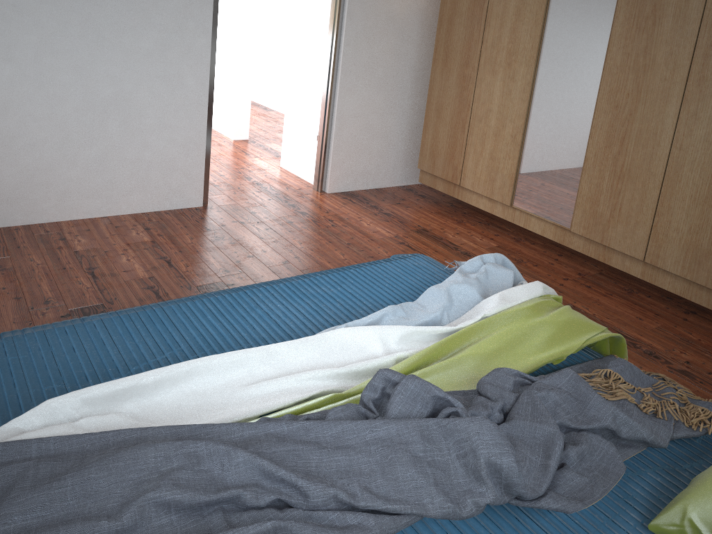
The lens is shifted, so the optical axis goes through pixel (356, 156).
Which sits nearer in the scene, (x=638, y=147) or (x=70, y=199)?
(x=638, y=147)

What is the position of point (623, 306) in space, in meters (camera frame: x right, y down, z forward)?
(1.36, 0.76, 3.08)

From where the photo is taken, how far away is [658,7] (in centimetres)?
296

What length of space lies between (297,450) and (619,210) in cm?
249

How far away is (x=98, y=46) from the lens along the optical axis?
3.22 m

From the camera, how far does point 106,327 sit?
183 centimetres

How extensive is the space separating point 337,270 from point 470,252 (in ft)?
4.56

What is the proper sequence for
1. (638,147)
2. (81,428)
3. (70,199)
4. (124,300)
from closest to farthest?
(81,428) → (124,300) → (638,147) → (70,199)

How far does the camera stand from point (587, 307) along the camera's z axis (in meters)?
3.01

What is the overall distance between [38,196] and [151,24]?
1106 mm

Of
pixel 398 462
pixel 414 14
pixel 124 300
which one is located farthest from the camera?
pixel 414 14

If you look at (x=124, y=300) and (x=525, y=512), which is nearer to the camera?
(x=525, y=512)

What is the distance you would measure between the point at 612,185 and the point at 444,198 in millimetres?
1536

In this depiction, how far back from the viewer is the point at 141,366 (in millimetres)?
1660

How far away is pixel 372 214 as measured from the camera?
4031 millimetres

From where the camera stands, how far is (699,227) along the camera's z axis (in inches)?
113

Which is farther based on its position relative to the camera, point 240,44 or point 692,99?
point 240,44

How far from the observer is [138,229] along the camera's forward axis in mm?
3356

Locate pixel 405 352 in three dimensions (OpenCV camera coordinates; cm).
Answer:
(14, 56, 174)

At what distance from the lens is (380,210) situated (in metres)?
4.13

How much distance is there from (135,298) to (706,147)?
2.67 m

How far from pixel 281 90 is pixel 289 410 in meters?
6.03

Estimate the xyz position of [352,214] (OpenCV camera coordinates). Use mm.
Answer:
(-25, 378, 3986)
